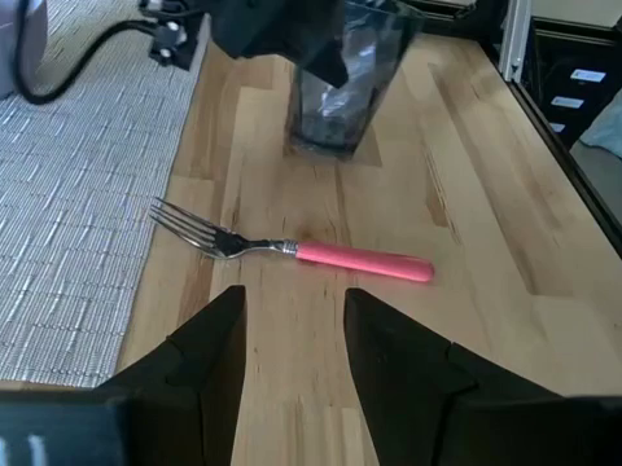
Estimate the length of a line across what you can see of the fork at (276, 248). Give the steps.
Physical span ≈ 18.8 cm
Opposite edges: (153, 220), (419, 281)
Span in pixels = sqrt((419 - 153)^2 + (281 - 220)^2) = 273 px
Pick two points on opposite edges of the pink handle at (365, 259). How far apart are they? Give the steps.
Physical span ≈ 9.4 cm
Opposite edges: (299, 247), (434, 272)
Span in pixels = sqrt((434 - 299)^2 + (272 - 247)^2) = 137 px
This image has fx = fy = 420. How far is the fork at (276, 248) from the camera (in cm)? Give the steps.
Distance from the camera = focal length * physical span / span in pixels = 420 * 18.8 / 273 = 28.9 cm
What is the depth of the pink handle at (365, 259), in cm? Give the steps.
Distance from the camera = focal length * physical span / span in pixels = 420 * 9.4 / 137 = 28.8 cm
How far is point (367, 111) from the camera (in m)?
0.323
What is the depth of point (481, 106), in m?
0.462
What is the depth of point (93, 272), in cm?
26.1
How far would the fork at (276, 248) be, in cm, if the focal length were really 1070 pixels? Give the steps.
Distance from the camera = focal length * physical span / span in pixels = 1070 * 18.8 / 273 = 73.7 cm
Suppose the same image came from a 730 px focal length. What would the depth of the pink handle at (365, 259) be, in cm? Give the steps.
Distance from the camera = focal length * physical span / span in pixels = 730 * 9.4 / 137 = 50.1 cm
